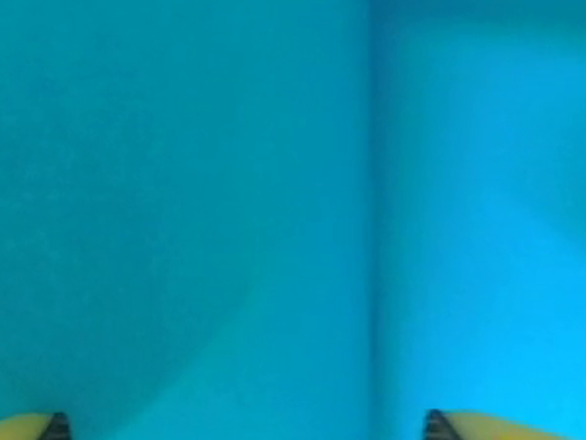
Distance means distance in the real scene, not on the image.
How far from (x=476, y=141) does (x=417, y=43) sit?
0.057 feet

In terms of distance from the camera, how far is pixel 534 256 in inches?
4.66

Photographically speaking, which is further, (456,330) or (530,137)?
(456,330)

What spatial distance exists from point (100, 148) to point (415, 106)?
55 mm

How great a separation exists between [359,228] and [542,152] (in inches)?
1.40

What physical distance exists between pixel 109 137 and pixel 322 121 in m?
0.040

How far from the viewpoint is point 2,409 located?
0.094 m

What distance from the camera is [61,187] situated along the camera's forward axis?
0.090m

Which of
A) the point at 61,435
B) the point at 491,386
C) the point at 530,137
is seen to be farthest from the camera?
the point at 491,386

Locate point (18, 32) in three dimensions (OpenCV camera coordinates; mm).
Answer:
(-31, -21, 82)

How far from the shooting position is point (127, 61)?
9.1 cm

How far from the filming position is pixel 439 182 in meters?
0.126

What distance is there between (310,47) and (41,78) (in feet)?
0.145

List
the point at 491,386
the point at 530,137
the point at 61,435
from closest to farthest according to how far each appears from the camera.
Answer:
the point at 61,435, the point at 530,137, the point at 491,386

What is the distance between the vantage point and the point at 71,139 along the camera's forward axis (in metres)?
0.089

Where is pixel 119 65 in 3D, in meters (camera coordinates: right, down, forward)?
(-0.021, -0.019, 0.090)

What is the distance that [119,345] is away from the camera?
0.101 metres

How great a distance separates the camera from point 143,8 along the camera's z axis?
0.298ft

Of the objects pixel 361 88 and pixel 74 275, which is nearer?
pixel 74 275

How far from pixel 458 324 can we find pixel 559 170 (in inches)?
1.40

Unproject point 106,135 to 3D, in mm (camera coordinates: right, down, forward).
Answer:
(-23, -10, 92)

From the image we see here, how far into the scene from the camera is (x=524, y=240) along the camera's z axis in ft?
0.391
